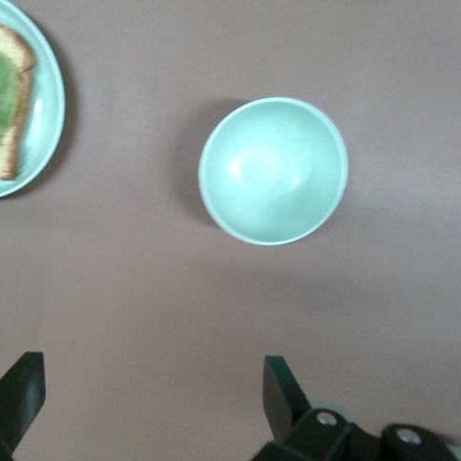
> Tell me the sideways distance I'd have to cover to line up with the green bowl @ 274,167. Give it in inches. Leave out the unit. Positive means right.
4.3
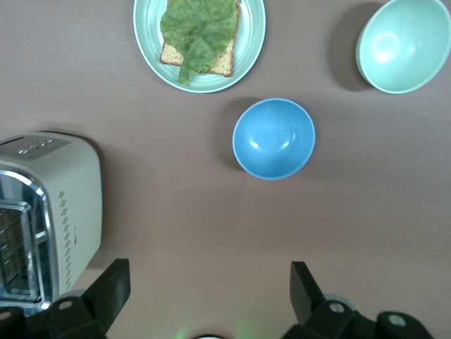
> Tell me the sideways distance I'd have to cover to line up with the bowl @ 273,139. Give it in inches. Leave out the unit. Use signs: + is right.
3.5
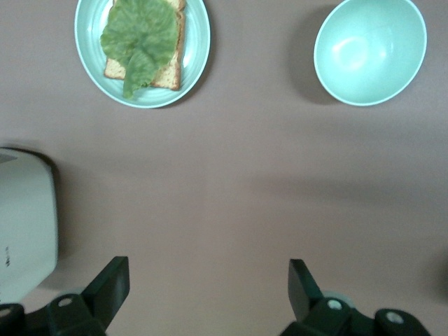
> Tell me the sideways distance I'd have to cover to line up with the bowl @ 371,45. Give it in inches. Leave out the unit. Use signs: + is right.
8.3
